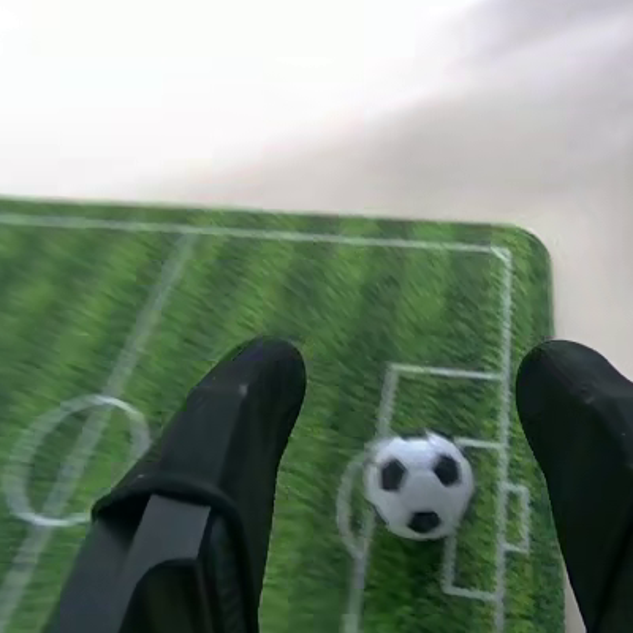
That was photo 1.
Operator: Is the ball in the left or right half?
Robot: Right.
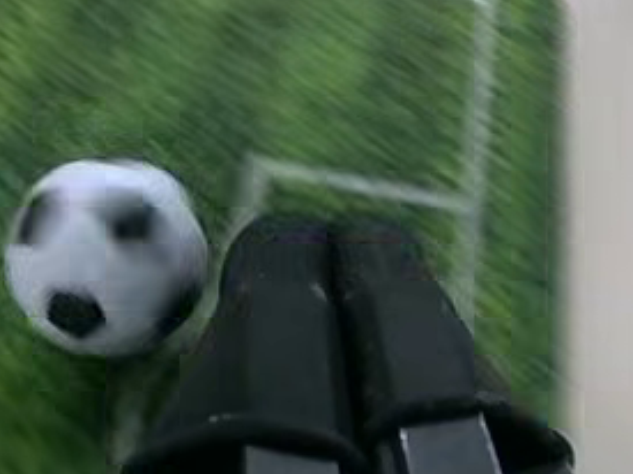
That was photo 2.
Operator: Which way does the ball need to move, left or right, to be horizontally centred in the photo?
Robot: Right.
